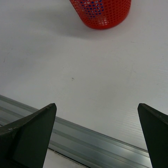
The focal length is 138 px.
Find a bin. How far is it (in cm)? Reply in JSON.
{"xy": [102, 14], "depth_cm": 38.7}
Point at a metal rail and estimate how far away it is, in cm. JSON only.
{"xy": [89, 140], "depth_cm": 33.6}
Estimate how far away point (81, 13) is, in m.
0.407
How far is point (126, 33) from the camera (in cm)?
42.0
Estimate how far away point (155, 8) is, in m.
0.431
